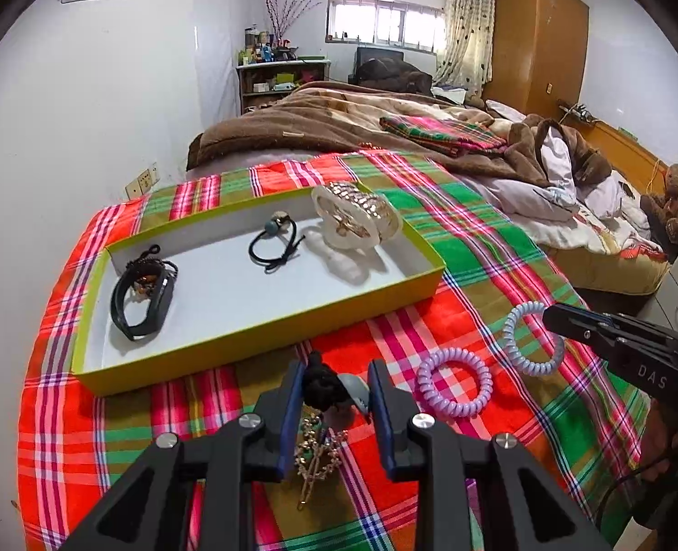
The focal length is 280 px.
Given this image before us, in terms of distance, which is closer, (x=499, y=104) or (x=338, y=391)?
(x=338, y=391)

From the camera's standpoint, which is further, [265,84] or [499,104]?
[265,84]

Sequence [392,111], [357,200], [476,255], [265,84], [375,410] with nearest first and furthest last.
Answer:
[375,410], [357,200], [476,255], [392,111], [265,84]

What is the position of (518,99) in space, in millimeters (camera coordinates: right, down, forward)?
(1361, -1369, 1485)

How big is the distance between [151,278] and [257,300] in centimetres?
10.3

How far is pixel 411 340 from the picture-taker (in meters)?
0.188

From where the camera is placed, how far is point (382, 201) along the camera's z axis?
22.8 centimetres

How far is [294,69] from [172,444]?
2.506 m

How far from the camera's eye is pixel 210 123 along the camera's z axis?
1.464m

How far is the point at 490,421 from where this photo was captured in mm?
142

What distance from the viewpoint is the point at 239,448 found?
62 mm

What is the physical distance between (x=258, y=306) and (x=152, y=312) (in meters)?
0.083

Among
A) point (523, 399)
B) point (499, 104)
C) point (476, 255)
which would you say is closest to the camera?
point (523, 399)

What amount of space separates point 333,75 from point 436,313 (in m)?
2.572

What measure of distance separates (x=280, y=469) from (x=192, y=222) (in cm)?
24.3

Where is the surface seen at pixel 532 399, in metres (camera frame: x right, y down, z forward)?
(0.141, 0.086, 0.151)

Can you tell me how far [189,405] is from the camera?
144 mm

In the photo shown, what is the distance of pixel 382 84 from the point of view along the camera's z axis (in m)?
1.826

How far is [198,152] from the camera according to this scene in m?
0.467

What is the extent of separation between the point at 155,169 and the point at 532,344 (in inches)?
56.16

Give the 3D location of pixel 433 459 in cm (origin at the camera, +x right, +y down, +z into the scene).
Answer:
(2.5, 4.7, 5.9)

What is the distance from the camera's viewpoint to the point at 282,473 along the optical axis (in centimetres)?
6.1

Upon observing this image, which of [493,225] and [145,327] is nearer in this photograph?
[145,327]
